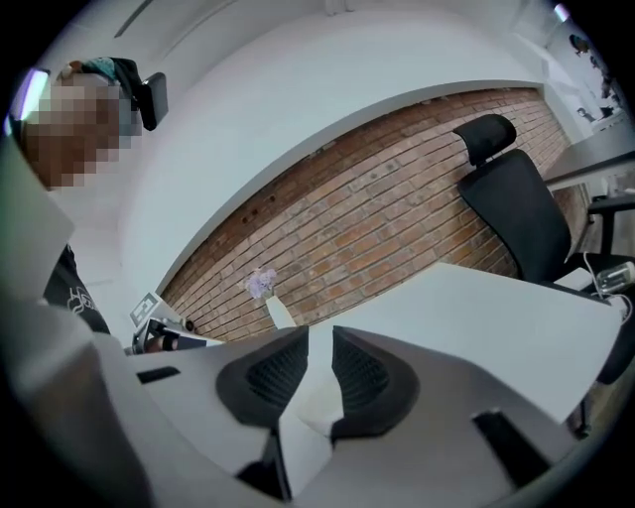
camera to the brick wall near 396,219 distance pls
55.0 centimeters.
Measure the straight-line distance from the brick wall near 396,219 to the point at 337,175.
30.6 centimeters.
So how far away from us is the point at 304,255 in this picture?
64.9 centimeters.
